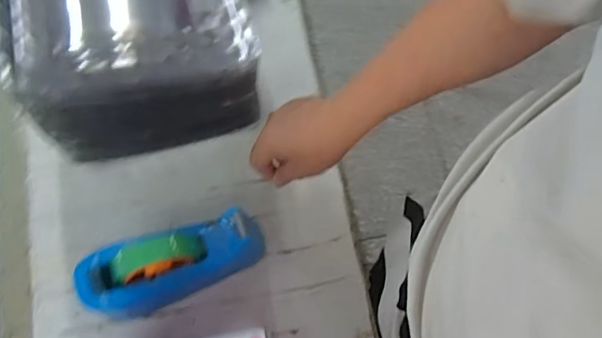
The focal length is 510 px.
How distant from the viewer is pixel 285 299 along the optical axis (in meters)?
0.637

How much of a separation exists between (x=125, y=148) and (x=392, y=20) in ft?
3.823

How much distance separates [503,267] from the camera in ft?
0.949

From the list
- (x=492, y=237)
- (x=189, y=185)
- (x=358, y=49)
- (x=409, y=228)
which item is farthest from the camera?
(x=358, y=49)

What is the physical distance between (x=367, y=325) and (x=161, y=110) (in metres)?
0.354

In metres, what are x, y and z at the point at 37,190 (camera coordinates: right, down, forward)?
(-0.340, 0.028, 0.660)

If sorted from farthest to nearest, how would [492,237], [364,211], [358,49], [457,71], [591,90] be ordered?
1. [358,49]
2. [364,211]
3. [457,71]
4. [492,237]
5. [591,90]

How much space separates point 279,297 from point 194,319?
0.106 meters

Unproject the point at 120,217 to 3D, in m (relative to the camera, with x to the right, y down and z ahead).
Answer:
(-0.229, 0.062, 0.651)

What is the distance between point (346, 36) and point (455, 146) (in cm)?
46.4

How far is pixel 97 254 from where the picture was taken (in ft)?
1.817

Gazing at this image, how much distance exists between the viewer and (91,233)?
0.640m

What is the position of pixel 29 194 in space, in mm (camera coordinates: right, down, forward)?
(-350, 33, 660)

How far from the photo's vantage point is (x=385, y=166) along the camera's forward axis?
4.680ft

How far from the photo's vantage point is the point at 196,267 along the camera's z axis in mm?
582

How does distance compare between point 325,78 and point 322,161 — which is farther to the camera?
point 325,78

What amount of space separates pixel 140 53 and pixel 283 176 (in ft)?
0.670

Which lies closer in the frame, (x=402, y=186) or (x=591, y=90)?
(x=591, y=90)

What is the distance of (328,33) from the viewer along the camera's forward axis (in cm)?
155.4

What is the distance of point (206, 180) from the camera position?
2.217 feet

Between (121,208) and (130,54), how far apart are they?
21.7 centimetres

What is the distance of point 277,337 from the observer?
623 mm

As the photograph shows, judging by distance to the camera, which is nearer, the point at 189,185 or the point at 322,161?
the point at 322,161
